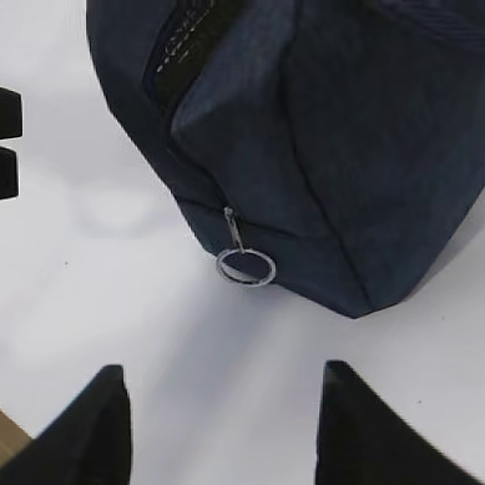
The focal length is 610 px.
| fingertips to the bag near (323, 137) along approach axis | 4.3 inches |
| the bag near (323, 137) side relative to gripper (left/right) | Right |
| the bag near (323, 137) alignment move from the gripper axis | 1.5 inches to the right / 1.2 inches up |
